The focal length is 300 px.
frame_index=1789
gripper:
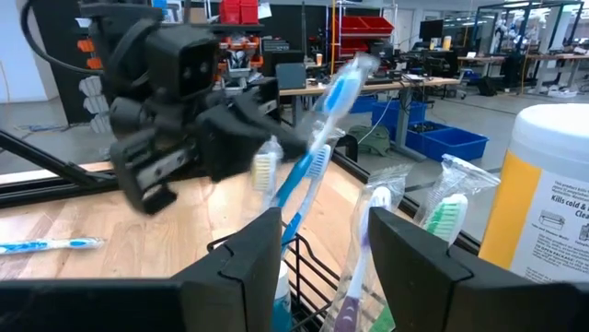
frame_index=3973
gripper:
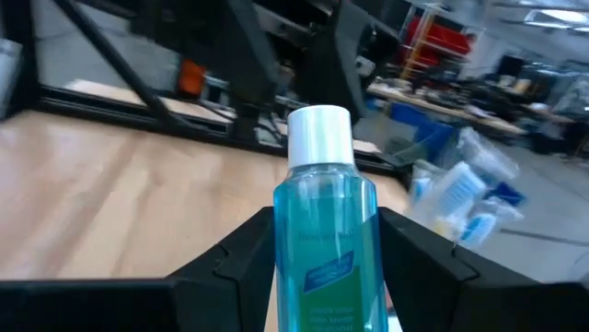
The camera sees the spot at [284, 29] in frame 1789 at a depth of 4.657 m.
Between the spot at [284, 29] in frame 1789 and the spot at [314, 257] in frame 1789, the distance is 4.848 m.
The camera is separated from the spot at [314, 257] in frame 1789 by 0.375 m.
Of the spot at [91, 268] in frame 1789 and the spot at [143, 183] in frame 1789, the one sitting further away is the spot at [91, 268] in frame 1789.
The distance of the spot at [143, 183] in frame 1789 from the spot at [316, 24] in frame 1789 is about 5.115 m.
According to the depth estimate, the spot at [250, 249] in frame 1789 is 0.071 m from the camera.
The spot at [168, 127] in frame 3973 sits 0.550 m from the camera.
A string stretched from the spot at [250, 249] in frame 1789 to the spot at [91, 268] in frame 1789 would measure 0.404 m.
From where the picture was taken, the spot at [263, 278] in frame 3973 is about 0.081 m away.
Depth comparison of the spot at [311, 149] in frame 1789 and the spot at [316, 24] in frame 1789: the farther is the spot at [316, 24] in frame 1789.
